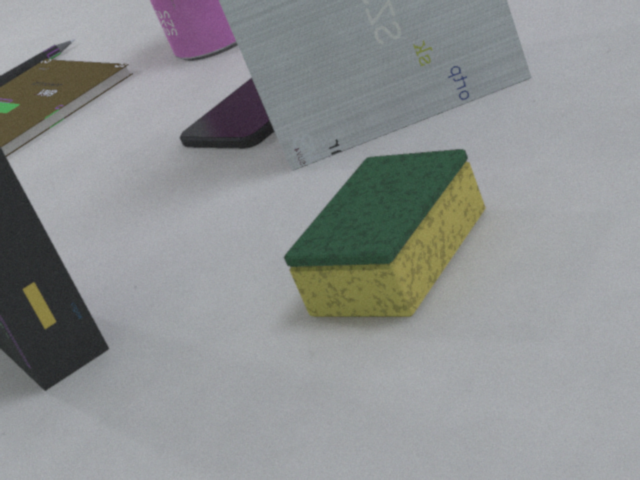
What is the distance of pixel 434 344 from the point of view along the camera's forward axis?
55.4 centimetres

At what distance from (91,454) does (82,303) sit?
9.2 centimetres

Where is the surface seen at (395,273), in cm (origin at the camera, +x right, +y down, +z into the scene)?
(3.3, 1.5, 56.7)

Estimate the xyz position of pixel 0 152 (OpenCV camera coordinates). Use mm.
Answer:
(-148, -41, 604)

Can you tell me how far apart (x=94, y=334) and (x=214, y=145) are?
21.8cm

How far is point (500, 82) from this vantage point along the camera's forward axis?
75.0cm

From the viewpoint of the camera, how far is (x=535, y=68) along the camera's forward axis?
2.499ft

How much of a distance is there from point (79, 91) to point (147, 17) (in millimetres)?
175

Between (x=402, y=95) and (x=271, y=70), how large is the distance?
7.7 cm

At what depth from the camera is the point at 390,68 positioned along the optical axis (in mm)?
740

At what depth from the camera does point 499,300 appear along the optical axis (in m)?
0.565

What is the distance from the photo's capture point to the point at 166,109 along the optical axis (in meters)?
0.938

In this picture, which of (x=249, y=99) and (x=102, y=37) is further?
(x=102, y=37)

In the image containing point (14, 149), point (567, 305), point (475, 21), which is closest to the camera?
point (567, 305)

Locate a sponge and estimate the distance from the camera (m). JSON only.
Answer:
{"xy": [386, 235], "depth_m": 0.576}

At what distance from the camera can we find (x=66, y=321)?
0.641m

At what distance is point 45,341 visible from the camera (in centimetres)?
63.8

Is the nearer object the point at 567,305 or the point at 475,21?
the point at 567,305
